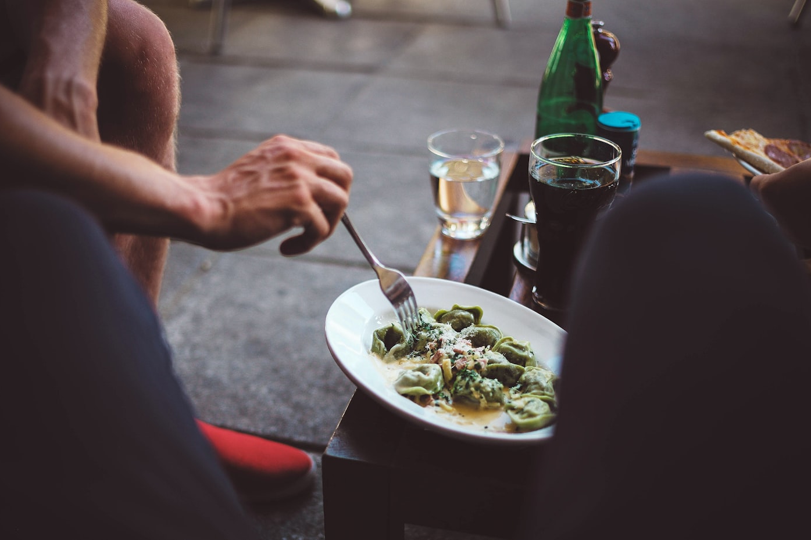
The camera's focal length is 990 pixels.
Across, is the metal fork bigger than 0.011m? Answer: Yep.
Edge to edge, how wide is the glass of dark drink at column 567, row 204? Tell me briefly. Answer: About 0.074m.
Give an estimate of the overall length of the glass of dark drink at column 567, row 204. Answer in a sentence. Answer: It measures roughly 0.177m.
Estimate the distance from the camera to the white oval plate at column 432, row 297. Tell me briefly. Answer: 0.988m or so.
